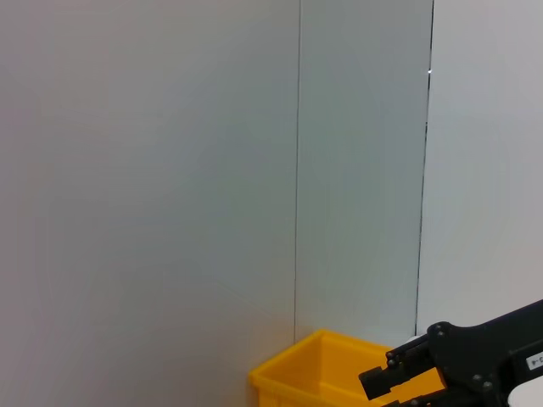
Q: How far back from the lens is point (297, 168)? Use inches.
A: Approximately 20.9 in.
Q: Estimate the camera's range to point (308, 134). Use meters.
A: Approximately 0.540 m.
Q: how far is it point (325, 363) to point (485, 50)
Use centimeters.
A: Approximately 52.8 cm.
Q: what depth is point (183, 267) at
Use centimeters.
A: Approximately 40.7 cm.
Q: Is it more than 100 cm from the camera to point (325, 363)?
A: No.
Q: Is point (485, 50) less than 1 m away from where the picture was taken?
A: Yes.
